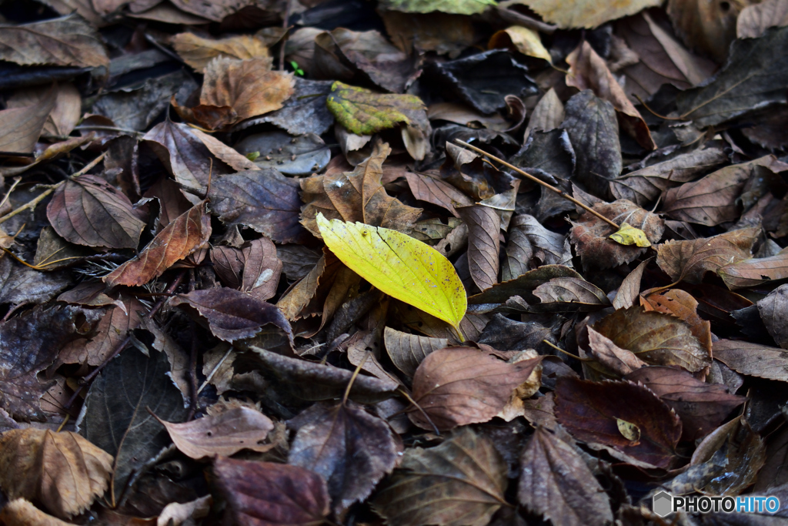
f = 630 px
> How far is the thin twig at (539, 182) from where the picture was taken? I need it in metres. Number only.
0.324
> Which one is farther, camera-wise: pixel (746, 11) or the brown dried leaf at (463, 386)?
pixel (746, 11)
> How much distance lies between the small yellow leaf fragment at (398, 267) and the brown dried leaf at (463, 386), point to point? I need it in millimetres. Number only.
59
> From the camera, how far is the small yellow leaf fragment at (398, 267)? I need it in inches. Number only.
10.8
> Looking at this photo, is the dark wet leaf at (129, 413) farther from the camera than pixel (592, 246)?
nope
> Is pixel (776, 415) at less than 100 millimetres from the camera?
nope
